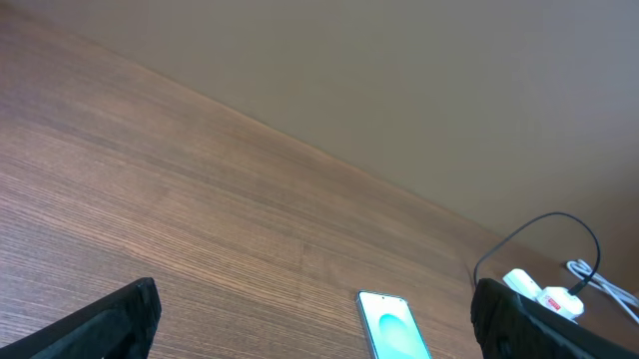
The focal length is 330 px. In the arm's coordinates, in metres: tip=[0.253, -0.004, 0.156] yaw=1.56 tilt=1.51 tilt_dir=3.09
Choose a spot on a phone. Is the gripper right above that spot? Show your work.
Phone: pixel (391, 324)
Where the gripper would land: below the image
Offset right in the image ~ 0.173 m
Offset up in the image ~ 0.152 m
Image right, in the arm's axes = (cos(yaw), sin(yaw)) = (cos(1.56), sin(1.56)) = (0.011, 1.000)
Image up, in the arm's axes = (-sin(yaw), cos(yaw)) = (-1.000, 0.011)
Move = offset right * image right + offset up * image up = 0.173 * (0.011, 1.000) + 0.152 * (-1.000, 0.011) = (-0.150, 0.175) m
Goal = tip + move = (0.253, -0.004) + (-0.150, 0.175) = (0.103, 0.171) m
Distance to move = sqrt((-0.150)**2 + 0.175**2) = 0.230 m
Lined up (within 0.02 m)? 0.230 >= 0.02, so no
